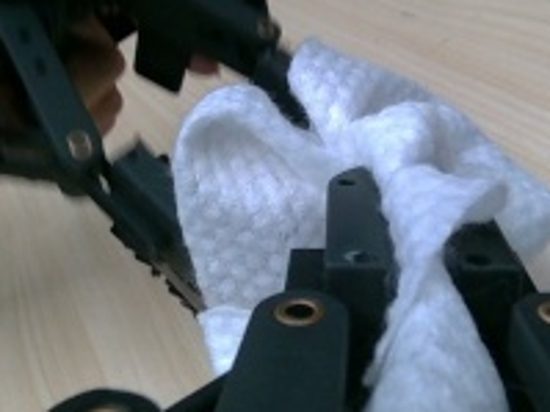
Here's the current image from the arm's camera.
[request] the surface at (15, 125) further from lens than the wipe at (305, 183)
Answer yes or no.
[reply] Yes
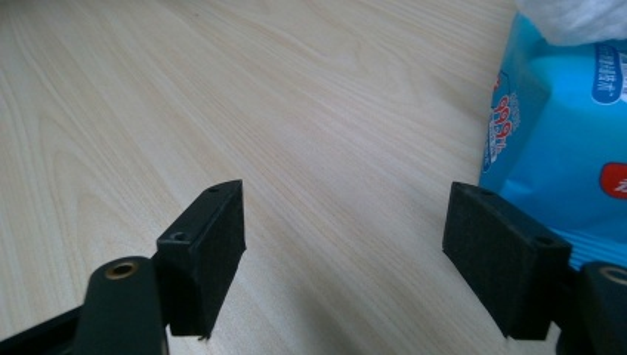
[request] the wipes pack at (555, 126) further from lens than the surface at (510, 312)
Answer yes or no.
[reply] Yes
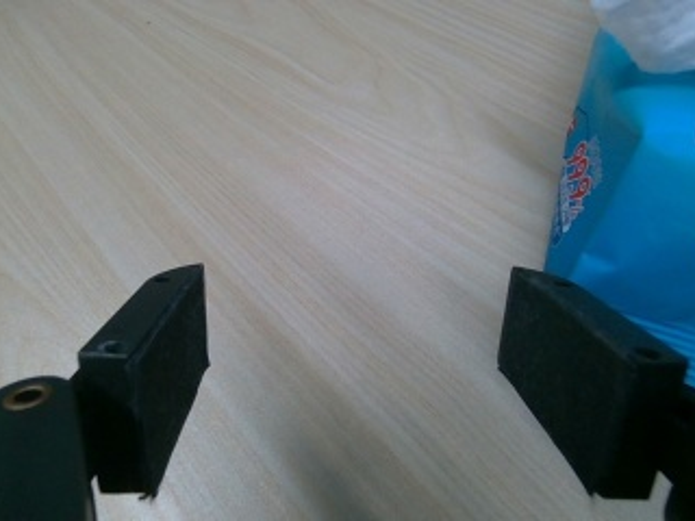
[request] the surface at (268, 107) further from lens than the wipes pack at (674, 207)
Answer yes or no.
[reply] Yes
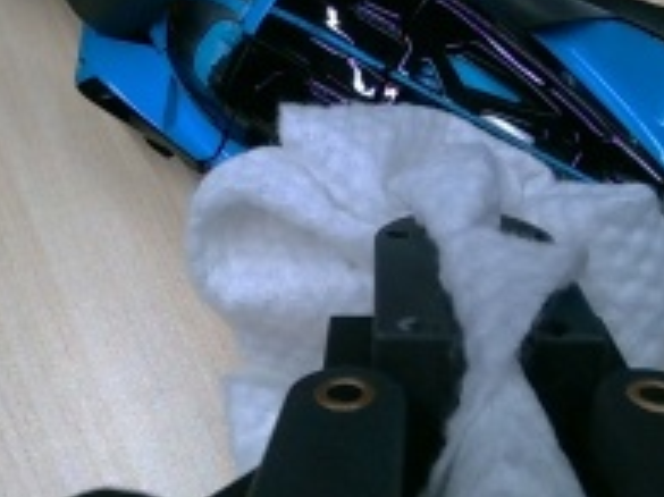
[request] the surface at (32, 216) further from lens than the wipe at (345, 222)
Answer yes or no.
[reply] Yes
